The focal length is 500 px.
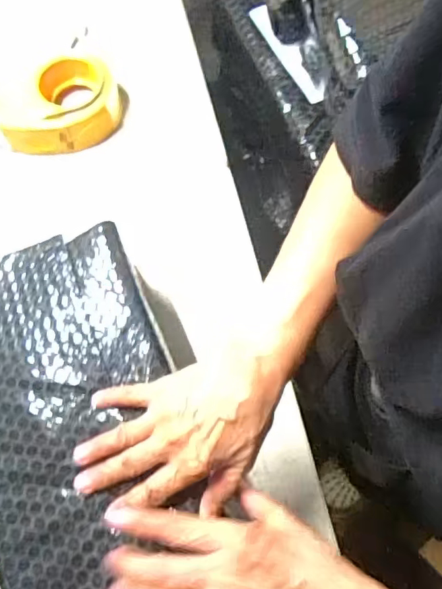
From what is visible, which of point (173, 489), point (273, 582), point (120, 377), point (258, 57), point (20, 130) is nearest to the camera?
point (273, 582)

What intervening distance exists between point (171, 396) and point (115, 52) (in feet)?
1.674

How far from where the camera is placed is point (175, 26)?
25.52 inches

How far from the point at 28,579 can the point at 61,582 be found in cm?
2.6

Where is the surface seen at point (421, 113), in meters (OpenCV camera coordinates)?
(0.110, -0.100, 0.279)

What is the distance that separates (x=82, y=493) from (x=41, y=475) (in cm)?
3.7

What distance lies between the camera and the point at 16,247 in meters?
0.611

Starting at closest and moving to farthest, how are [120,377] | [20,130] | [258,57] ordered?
[120,377] → [20,130] → [258,57]

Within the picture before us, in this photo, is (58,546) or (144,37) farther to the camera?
(144,37)

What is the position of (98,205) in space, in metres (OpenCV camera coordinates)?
(-0.162, -0.118, 0.643)

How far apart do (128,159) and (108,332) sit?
0.299 meters

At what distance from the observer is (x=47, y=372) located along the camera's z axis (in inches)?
15.89

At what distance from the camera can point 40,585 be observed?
1.201ft

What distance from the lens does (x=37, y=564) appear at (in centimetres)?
37.0

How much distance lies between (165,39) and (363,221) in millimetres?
461

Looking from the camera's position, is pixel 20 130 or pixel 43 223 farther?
pixel 43 223

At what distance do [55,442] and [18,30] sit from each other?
0.561m

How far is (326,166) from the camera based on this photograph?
0.364 m

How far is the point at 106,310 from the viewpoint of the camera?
420mm

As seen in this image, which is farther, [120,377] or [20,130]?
[20,130]

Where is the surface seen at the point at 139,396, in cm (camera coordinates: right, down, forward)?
(-6.4, 7.9, 38.4)

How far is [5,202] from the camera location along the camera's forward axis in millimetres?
611

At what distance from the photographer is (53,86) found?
592 mm
